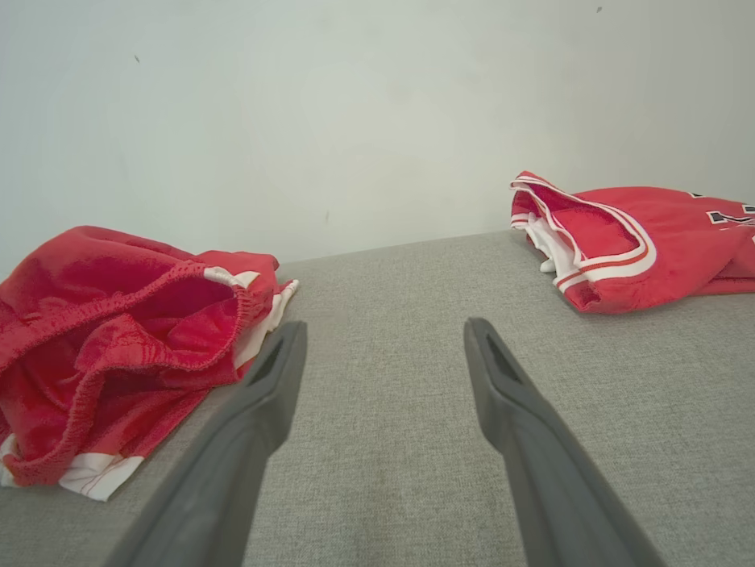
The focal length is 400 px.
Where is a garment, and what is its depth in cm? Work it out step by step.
Pixel: (125, 323)
Opposite edges: (25, 258), (175, 425)
Apparent size = sqrt((175 - 25)**2 + (425 - 258)**2) = 224 px
True size ~ 12.0 cm
Distance = focal length * true size / apparent size = 400 * 12.0 / 224 = 21.4 cm
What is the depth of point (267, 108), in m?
0.521
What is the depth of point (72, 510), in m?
0.201
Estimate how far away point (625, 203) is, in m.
0.339
